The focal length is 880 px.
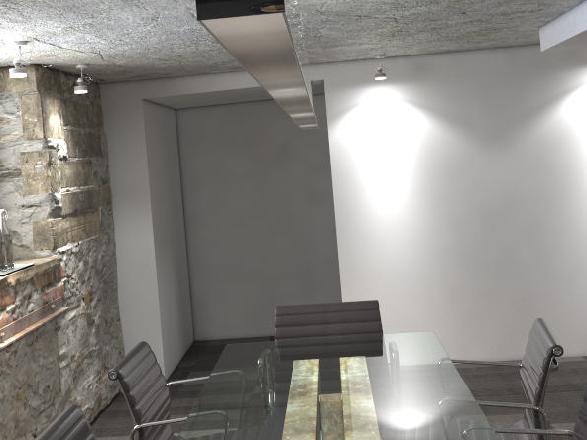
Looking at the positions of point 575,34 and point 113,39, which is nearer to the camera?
point 113,39

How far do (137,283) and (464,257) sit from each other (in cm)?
230

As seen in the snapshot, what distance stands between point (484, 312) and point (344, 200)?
123 cm

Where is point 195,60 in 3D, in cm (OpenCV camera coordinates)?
(-60, -97, 531)

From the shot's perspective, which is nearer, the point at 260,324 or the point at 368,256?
the point at 368,256

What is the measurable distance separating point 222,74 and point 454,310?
230 cm

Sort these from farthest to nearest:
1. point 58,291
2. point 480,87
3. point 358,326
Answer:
point 480,87, point 58,291, point 358,326

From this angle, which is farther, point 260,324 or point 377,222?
point 260,324

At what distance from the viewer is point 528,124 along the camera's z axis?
606 centimetres

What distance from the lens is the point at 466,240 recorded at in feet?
20.1

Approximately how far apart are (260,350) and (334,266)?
3.83m

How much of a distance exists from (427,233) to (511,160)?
76cm

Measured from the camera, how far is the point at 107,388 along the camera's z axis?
571 cm

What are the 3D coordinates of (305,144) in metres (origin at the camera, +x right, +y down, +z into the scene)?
(0.11, -0.65, 7.49)

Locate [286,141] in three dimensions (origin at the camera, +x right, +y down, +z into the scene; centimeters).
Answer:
(-6, -67, 750)

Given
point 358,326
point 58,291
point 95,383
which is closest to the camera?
point 358,326

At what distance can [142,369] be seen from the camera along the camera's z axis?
327cm

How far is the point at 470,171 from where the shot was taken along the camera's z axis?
20.0 ft

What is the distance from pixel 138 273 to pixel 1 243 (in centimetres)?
208

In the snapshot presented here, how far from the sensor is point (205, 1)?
0.71 meters

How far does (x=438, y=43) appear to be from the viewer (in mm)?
5473

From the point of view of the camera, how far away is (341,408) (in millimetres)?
2822

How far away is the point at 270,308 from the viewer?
7608 millimetres
